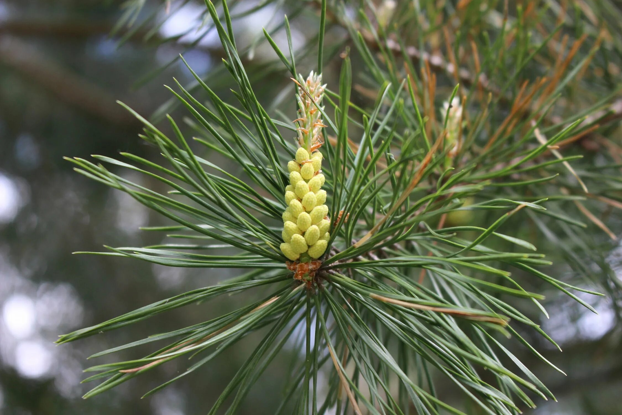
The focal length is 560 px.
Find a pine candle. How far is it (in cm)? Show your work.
Pixel: (306, 181)
Opposite edges: (303, 261), (310, 73)
Span in the image = √((310 - 303)² + (261 - 73)²) = 188 px
Real span ≈ 4.8 cm
Depth = focal length × real span / span in the image = 560 × 4.8 / 188 = 14.3 cm
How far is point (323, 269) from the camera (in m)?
0.15
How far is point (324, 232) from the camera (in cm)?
14.5
